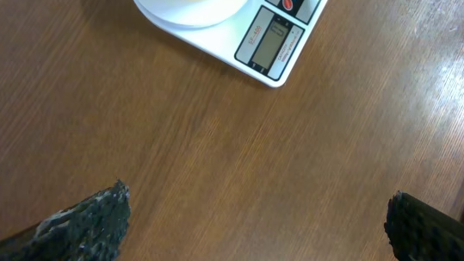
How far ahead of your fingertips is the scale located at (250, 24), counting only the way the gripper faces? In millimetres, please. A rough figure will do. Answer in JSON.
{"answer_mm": 243}
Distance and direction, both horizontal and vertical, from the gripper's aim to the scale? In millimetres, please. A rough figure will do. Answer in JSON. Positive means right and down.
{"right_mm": -14, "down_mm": -18}
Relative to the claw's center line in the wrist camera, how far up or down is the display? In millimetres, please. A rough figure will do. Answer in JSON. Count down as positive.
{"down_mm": -9}
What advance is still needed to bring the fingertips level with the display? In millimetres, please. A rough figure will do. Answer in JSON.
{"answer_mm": 242}
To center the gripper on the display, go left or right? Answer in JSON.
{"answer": "right"}
